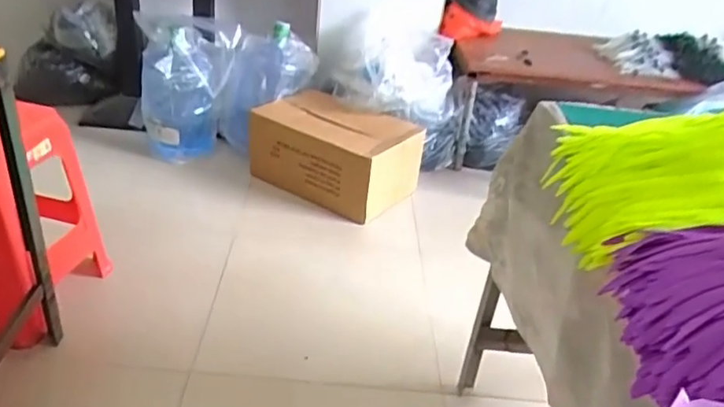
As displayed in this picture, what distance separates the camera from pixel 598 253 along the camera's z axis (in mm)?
714

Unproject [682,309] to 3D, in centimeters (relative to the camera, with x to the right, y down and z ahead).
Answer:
(28.9, 9.6, 54.5)

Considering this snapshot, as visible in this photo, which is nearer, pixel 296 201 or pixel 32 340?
pixel 32 340

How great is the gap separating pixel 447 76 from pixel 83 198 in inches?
60.77

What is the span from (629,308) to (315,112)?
2.08m

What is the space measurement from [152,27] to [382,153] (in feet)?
3.38

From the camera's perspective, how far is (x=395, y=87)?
2.63 meters

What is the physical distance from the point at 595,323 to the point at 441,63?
1808mm

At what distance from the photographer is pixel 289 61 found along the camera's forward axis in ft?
8.47

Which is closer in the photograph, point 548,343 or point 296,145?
point 548,343

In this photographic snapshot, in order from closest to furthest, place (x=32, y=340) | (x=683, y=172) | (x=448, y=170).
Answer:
(x=683, y=172) < (x=32, y=340) < (x=448, y=170)

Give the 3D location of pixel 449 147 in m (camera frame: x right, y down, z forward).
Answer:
(0.406, -0.259, 2.790)

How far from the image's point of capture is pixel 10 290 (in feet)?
4.50

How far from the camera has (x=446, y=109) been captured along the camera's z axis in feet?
8.87

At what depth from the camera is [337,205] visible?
2.29m

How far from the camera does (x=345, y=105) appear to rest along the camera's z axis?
2.52 metres

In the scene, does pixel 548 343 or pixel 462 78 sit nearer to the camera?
pixel 548 343

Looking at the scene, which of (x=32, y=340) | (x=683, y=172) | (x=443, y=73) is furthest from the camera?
(x=443, y=73)

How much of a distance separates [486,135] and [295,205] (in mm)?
1054

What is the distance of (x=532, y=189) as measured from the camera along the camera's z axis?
3.774ft

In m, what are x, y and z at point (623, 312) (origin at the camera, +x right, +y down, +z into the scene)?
(0.272, 0.114, 0.625)

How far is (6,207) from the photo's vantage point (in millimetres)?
1280

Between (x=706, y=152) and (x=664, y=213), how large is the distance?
11.1 centimetres
